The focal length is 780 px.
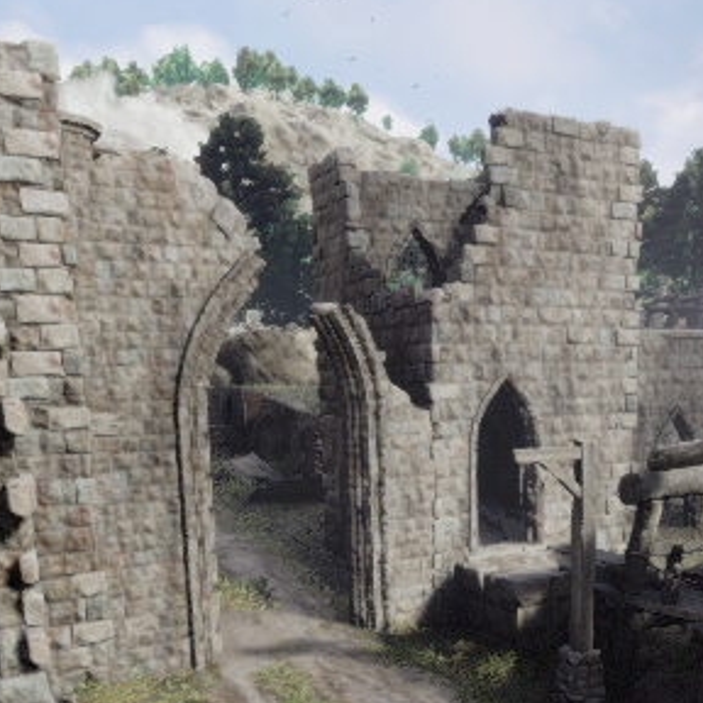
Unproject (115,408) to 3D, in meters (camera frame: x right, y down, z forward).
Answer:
(-4.12, 1.10, 14.05)

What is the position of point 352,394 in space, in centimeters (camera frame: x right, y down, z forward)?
(5, 96, 1624)

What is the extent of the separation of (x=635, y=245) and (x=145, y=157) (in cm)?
1160

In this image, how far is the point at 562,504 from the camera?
18376mm

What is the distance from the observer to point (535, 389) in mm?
18145

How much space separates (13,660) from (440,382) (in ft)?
35.3

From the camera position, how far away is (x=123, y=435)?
14054 mm

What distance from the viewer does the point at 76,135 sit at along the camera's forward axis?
14.0 metres

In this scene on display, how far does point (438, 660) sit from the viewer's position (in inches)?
551

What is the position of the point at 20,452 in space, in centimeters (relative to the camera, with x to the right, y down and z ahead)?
(-537, 173, 1294)

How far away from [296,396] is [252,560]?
1382 cm

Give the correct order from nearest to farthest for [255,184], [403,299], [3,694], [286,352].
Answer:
[3,694]
[403,299]
[286,352]
[255,184]

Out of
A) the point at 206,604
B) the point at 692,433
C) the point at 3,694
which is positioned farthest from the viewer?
the point at 692,433

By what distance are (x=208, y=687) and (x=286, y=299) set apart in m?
57.1

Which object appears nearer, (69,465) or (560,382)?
(69,465)

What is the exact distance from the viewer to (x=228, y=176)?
6292cm

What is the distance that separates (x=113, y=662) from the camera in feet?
44.0

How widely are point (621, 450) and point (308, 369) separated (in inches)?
1263

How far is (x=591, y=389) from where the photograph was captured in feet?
62.0

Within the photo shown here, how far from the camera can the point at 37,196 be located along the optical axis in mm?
13353

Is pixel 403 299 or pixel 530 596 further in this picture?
pixel 403 299

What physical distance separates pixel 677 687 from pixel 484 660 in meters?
3.65

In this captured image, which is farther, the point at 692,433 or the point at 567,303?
the point at 692,433
